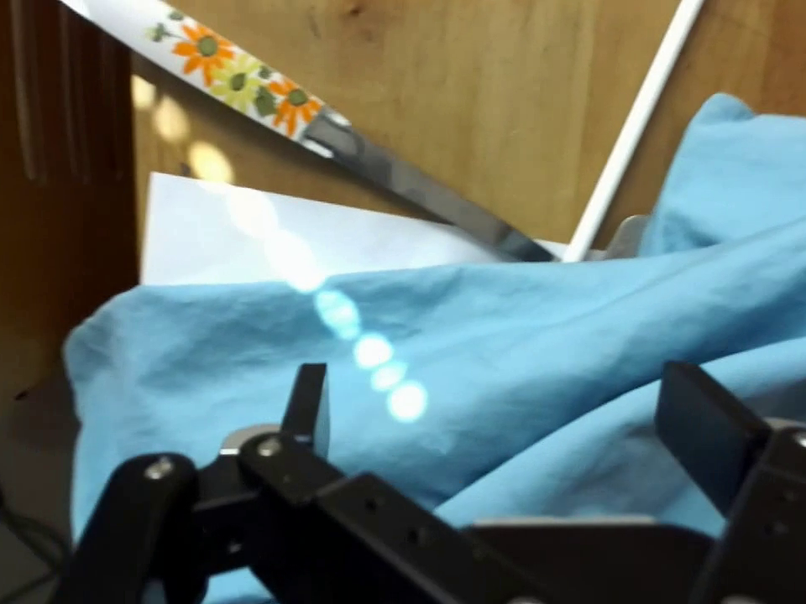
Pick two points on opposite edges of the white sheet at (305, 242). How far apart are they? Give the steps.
True size ≈ 15.6 cm
Opposite edges: (144, 228), (502, 260)
Size in pixels = √((502 - 144)² + (260 - 228)²) = 359 px
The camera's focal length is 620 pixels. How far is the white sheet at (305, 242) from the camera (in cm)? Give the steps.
Distance from the camera = focal length × true size / size in pixels = 620 × 15.6 / 359 = 26.9 cm
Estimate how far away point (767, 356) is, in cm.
19.2
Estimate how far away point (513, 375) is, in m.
0.221
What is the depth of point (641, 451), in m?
0.211
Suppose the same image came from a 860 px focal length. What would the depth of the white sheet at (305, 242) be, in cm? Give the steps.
Distance from the camera = focal length × true size / size in pixels = 860 × 15.6 / 359 = 37.4 cm
